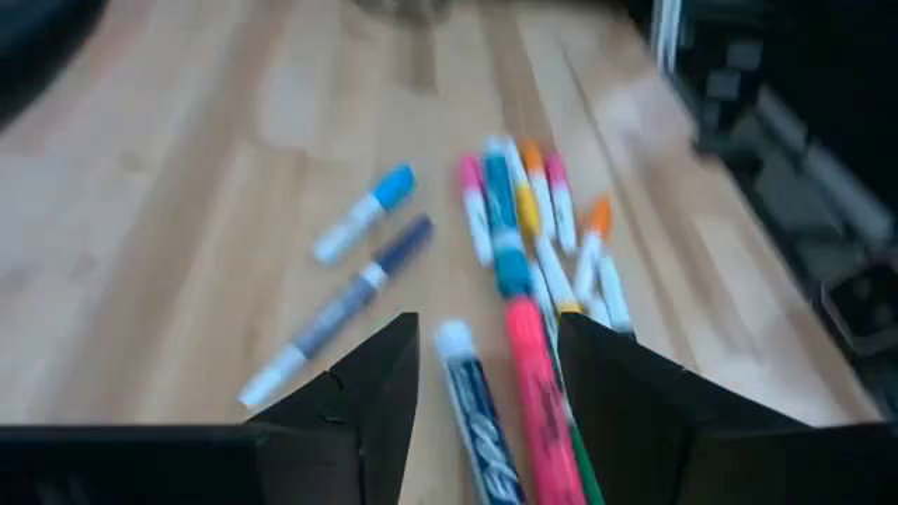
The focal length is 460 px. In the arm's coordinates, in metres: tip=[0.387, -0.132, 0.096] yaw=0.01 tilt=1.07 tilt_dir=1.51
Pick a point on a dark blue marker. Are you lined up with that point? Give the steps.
Dark blue marker: pixel (474, 413)
Where the gripper would land if it went straight down: (447, 469)
Error right in the image ~ 0.009 m
Error up in the image ~ 0.018 m
Image right, in the arm's axes = (cos(yaw), sin(yaw)) = (cos(0.01), sin(0.01)) = (1.000, 0.010)
Image up, in the arm's axes = (-sin(yaw), cos(yaw)) = (-0.010, 1.000)
Move = error right * image right + error up * image up = 0.009 * (1.000, 0.010) + 0.018 * (-0.010, 1.000) = (0.009, 0.018) m
Goal = tip + move = (0.387, -0.132) + (0.009, 0.018) = (0.396, -0.114) m
Length of the move = sqrt(0.009**2 + 0.018**2) = 0.02012 m
Lined up (within 0.02 m)? 0.02012 >= 0.02, so no
